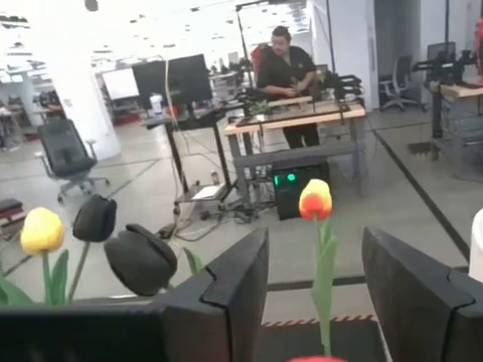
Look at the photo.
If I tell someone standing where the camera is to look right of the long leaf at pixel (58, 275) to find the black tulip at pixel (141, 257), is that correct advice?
yes
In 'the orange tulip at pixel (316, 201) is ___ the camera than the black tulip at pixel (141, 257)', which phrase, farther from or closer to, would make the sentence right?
farther from
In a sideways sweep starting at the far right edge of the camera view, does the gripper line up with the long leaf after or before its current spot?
after
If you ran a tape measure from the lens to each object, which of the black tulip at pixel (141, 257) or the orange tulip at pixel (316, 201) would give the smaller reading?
the black tulip
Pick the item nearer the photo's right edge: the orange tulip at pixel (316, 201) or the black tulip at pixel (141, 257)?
the orange tulip
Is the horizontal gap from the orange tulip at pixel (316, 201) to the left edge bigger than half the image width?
yes
